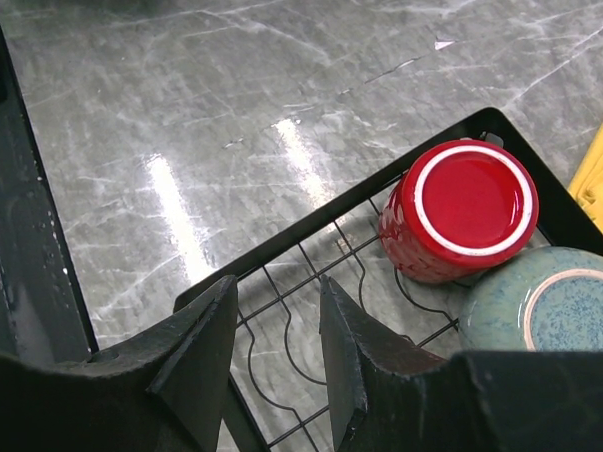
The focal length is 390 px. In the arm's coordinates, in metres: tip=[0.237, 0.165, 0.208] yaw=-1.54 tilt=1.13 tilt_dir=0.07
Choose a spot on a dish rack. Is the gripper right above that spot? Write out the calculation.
Dish rack: pixel (277, 417)
Spot straight below the gripper: (308, 315)
Offset right in the picture ≈ -0.026 m
Offset up in the picture ≈ -0.082 m
Picture right, in the arm's axes = (cos(yaw), sin(yaw)) = (cos(-1.54), sin(-1.54)) = (0.031, -1.000)
Picture up, in the arm's axes = (-sin(yaw), cos(yaw)) = (1.000, 0.031)
Move = offset right × picture right + offset up × picture up = -0.026 × (0.031, -1.000) + (-0.082) × (1.000, 0.031) = (-0.083, 0.023) m
New position = tip + move = (0.237, 0.165) + (-0.083, 0.023) = (0.154, 0.188) m
Distance to move = √((-0.083)² + 0.023²) = 0.086 m
Lined up (within 0.02 m)? 0.086 ≥ 0.02, so no
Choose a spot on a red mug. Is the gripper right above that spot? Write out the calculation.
Red mug: pixel (459, 214)
Spot straight below the gripper: (308, 315)
Offset right in the picture ≈ 0.099 m
Offset up in the picture ≈ 0.053 m
Picture right, in the arm's axes = (cos(yaw), sin(yaw)) = (cos(-1.54), sin(-1.54)) = (0.031, -1.000)
Picture up, in the arm's axes = (-sin(yaw), cos(yaw)) = (1.000, 0.031)
Move = offset right × picture right + offset up × picture up = 0.099 × (0.031, -1.000) + 0.053 × (1.000, 0.031) = (0.056, -0.097) m
New position = tip + move = (0.237, 0.165) + (0.056, -0.097) = (0.293, 0.068) m
Distance to move = √(0.056² + (-0.097)²) = 0.112 m
Lined up (within 0.02 m)? 0.112 ≥ 0.02, so no
